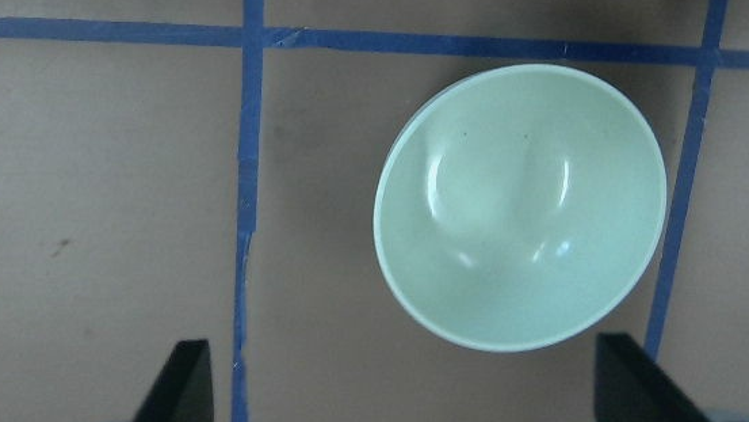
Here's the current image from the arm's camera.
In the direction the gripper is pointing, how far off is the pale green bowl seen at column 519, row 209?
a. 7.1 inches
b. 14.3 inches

a

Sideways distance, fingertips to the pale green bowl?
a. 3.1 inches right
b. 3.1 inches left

a

